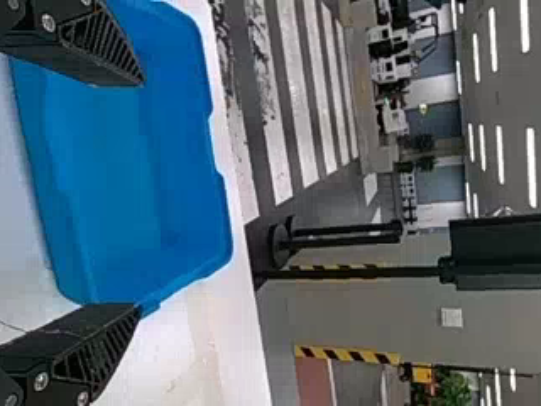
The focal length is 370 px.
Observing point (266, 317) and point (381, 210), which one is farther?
point (381, 210)

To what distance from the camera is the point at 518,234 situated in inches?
60.80

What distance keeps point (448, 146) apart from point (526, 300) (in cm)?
981.3

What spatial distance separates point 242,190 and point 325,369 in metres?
2.219

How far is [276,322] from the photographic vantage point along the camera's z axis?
2628 mm

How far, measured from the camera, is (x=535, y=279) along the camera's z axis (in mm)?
1576

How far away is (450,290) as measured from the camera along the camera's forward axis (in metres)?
2.333

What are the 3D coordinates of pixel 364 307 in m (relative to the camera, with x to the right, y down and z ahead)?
(0.666, 0.738, 2.582)

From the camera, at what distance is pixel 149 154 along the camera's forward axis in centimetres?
48.8

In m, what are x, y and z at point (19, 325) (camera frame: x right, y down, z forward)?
(-0.218, 0.107, 0.318)

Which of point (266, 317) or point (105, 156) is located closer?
point (105, 156)

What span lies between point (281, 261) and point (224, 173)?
2191 millimetres

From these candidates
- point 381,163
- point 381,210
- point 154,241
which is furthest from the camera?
point 381,210

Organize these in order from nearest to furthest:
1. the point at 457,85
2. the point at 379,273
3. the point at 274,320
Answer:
the point at 379,273 → the point at 274,320 → the point at 457,85

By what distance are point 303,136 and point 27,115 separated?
343.4 cm

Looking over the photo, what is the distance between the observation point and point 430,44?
33.339 ft

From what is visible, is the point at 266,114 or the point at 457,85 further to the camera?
the point at 457,85

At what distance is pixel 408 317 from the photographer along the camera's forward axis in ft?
8.124

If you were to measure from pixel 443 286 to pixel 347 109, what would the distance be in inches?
163.77

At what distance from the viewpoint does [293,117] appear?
3.414m

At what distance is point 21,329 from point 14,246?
73 mm

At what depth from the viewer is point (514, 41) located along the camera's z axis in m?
5.778

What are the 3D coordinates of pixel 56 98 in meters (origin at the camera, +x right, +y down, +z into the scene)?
(-0.214, -0.105, 0.367)
